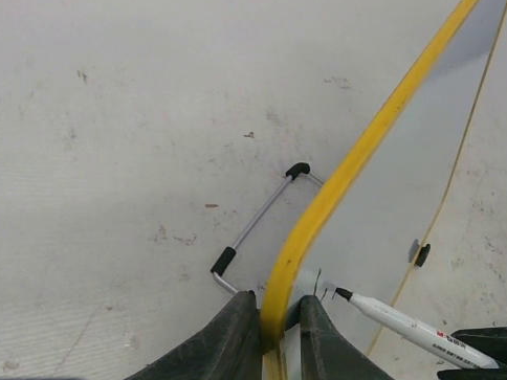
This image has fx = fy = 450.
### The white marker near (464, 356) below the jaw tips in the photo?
yes

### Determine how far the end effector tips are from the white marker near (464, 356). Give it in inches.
3.6in

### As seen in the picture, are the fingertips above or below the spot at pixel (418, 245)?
below

